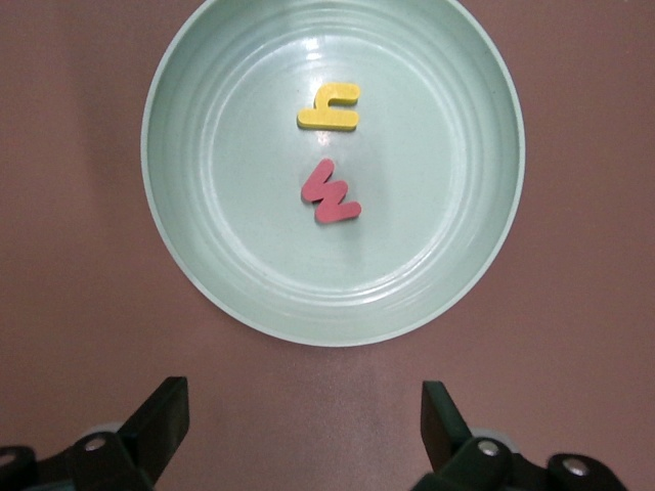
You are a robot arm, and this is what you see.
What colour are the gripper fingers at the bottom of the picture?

The gripper fingers are black.

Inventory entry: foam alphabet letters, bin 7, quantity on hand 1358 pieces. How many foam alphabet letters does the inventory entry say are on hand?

The entry lists 1358 pieces on hand.

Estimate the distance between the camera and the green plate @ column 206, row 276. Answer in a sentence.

That's 8.2 in.

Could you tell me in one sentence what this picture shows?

Two letter-shaped pieces, one yellow and one pinkish red, lie on a pale green plate on a brownish surface, with two black gripper fingers at the bottom.

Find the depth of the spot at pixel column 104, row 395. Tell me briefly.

9.1 in from the camera.

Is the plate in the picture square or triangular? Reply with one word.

Round

